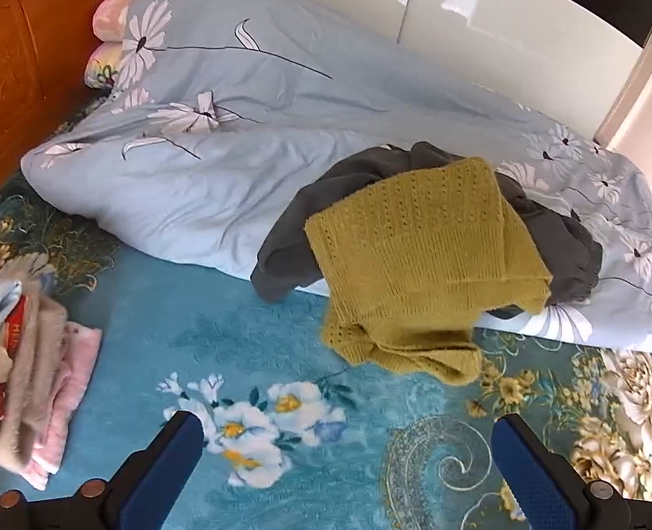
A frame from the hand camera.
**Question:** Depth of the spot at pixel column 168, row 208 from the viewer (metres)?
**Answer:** 0.469 metres.

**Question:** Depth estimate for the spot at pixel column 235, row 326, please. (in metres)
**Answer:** 0.429 metres.

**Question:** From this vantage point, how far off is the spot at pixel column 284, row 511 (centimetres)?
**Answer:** 29.5 centimetres.

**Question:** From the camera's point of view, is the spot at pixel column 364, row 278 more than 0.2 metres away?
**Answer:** Yep.

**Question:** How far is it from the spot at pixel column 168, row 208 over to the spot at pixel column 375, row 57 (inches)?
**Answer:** 19.7 inches.

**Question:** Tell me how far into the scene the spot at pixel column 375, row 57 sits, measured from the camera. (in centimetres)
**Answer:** 62.3 centimetres.

